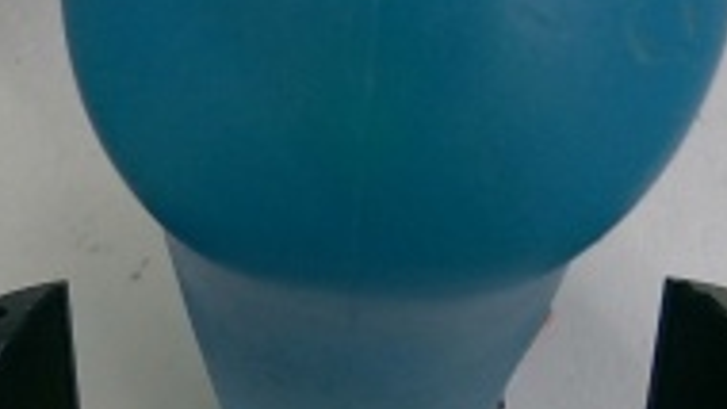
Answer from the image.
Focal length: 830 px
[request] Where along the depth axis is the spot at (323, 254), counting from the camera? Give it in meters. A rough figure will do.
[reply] 0.08
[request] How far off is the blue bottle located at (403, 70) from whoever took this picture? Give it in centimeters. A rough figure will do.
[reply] 7
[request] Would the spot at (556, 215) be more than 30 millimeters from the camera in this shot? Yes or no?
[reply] Yes
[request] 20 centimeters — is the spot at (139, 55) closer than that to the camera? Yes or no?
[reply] Yes
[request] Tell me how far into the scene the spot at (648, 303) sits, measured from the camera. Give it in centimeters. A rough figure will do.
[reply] 22
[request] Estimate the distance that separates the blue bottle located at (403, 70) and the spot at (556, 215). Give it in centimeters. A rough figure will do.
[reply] 2
